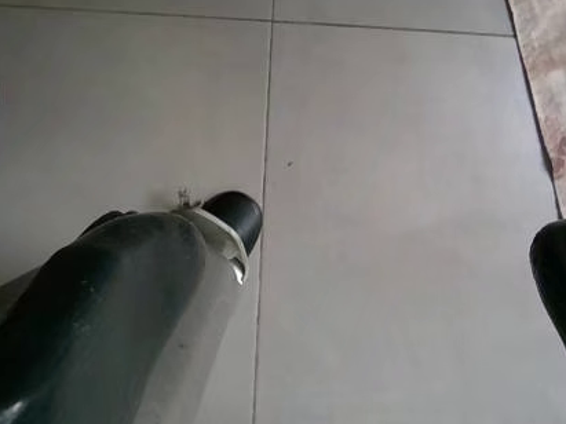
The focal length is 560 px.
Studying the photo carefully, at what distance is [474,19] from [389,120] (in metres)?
0.162

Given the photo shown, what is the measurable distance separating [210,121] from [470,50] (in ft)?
1.060

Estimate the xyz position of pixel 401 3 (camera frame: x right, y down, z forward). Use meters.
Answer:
(0.142, -0.249, 0.644)

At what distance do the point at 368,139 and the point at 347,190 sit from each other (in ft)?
0.214

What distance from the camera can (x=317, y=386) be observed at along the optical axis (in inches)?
26.17

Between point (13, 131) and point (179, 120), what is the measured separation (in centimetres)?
19.0

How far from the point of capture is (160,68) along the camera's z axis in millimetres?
649

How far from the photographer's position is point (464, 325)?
0.659 meters

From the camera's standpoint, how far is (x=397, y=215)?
0.654 meters

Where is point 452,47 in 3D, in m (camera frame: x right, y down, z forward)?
(0.204, -0.197, 0.647)

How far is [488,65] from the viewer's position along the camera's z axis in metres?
0.649

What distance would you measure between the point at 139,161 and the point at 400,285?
0.337 metres

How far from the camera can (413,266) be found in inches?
25.84

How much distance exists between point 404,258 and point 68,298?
24.21 inches

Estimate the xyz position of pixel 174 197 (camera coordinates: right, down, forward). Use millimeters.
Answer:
(-126, -17, 656)

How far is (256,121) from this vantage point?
65.2 cm

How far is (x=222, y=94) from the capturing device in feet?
2.134

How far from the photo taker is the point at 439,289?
2.157 feet
